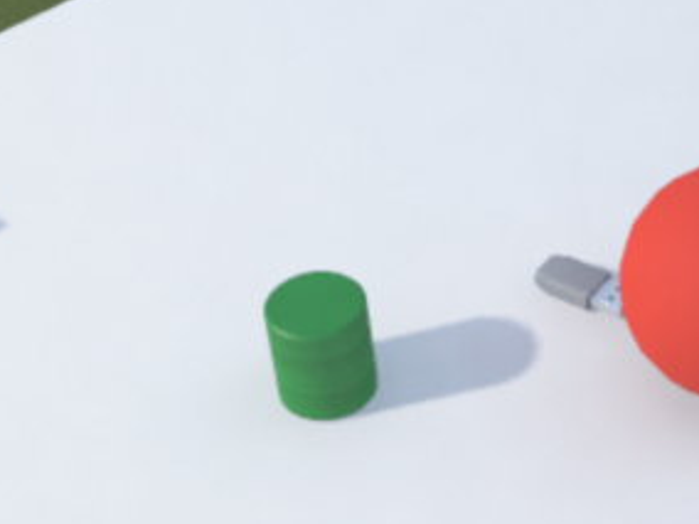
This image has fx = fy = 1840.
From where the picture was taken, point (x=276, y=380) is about 24.0 inches away.
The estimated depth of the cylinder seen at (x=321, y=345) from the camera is 23.1 inches.
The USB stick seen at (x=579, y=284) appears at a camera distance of 24.9 inches.
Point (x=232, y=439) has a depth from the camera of 24.0 inches.
